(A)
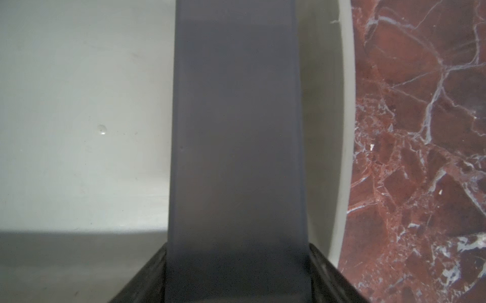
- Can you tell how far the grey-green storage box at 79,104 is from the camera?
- 138 millimetres
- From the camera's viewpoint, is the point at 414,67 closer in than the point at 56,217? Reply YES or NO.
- NO
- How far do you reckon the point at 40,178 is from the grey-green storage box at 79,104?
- 63 millimetres
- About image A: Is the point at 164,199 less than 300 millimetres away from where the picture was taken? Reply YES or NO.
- YES
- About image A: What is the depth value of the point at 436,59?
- 188 millimetres
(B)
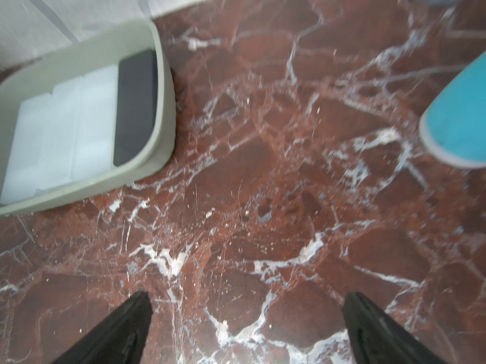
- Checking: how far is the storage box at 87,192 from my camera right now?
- 293 millimetres
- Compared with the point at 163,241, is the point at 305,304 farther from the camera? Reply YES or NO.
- NO
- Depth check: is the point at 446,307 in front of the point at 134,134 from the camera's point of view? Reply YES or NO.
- YES
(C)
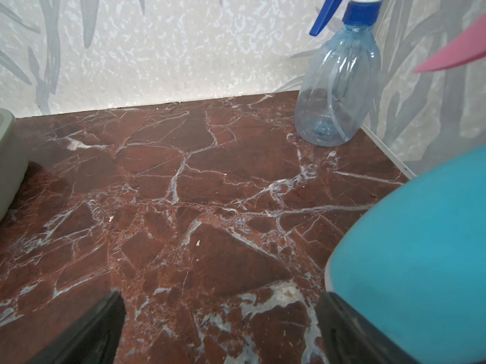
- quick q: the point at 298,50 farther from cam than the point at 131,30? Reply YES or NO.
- YES
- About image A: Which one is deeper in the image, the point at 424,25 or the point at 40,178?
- the point at 424,25
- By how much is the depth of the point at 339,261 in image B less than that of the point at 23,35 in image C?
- 78 millimetres
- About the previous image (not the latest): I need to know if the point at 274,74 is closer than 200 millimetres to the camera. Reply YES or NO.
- NO
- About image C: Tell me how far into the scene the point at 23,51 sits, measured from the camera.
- 310 millimetres
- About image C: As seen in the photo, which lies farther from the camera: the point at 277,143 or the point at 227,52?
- the point at 227,52
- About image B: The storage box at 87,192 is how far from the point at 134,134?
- 99 millimetres
